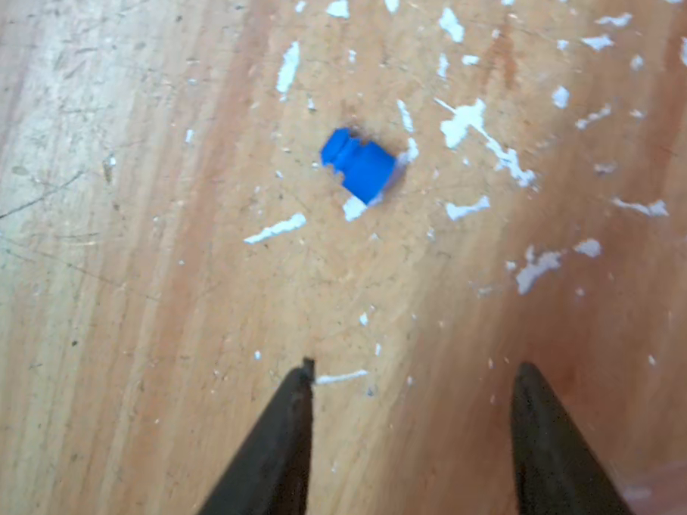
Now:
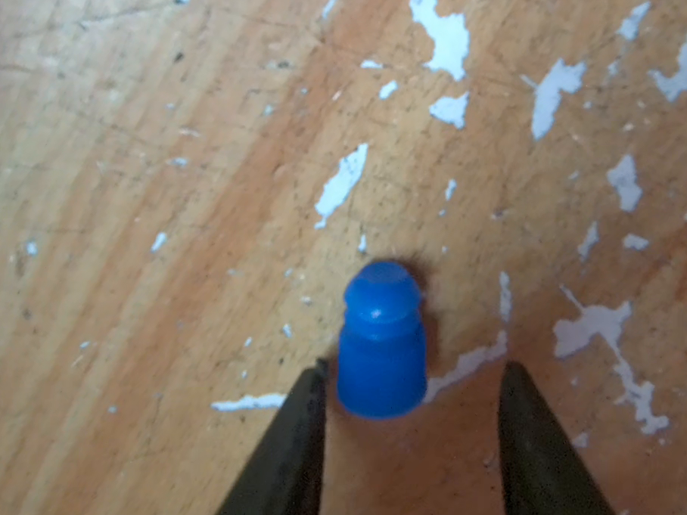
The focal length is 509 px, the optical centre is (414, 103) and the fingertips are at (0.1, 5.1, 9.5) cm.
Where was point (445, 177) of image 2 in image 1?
[347, 49]
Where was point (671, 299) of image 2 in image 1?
[504, 90]
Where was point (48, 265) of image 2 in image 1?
[124, 169]
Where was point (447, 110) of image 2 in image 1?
[337, 9]
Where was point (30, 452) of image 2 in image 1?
[133, 310]
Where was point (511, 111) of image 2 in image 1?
[372, 0]
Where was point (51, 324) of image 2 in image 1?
[133, 209]
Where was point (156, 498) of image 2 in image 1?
[223, 323]
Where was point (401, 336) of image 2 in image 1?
[360, 161]
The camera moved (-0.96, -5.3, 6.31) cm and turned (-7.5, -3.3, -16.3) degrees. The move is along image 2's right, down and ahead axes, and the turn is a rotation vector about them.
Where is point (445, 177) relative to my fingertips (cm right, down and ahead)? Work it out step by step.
In image 1: (347, 49)
Lens distortion: small
Corrected for the turn = (347, 49) rotated by (7.5, 3.3, 16.3) degrees = (403, -31)
Parallax in y = -31 - 177 = -208 px
Pixels from centre = -31 - 103 = -134 px
Depth = (focal length * move down - pixels from centre * move ahead) / parallax = (509 * (-5.3) - (-134) * 6.31) / (-208) = (-2697.7 - (-845.54)) / (-208) = -1852.16 / (-208) = 8.9 cm
Right of the camera = (x - centre x) * depth / focal length = (445 - 414) * 8.9 / 509 = 0.5 cm
Down from the camera = (y - centre y) * depth / focal length = (177 - 103) * 8.9 / 509 = 1.3 cm
Offset = (right, down, depth) - fingertips = (0.5, 1.3, 8.9) - (0.1, 5.1, 9.5) = (0.4, -3.8, -0.6) cm
If I closed now, would that point be between the fingertips? no
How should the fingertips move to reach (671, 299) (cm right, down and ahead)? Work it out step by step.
In image 1: (504, 90)
Lens distortion: small
Corrected for the turn = (504, 90) rotated by (7.5, 3.3, 16.3) degrees = (545, 54)
Parallax in y = 54 - 299 = -245 px
Pixels from centre = 54 - 103 = -49 px
Depth = (focal length * move down - pixels from centre * move ahead) / parallax = (509 * (-5.3) - (-49) * 6.31) / (-245) = (-2697.7 - (-309.19)) / (-245) = -2388.51 / (-245) = 9.7 cm
Right of the camera: about 4.9 cm
Down from the camera: about 3.5 cm
Offset = (right, down, depth) - fingertips = (4.9, 3.5, 9.7) - (0.1, 5.1, 9.5) = (4.8, -1.6, 0.2) cm
If I closed now, would that point be between the fingertips? maybe
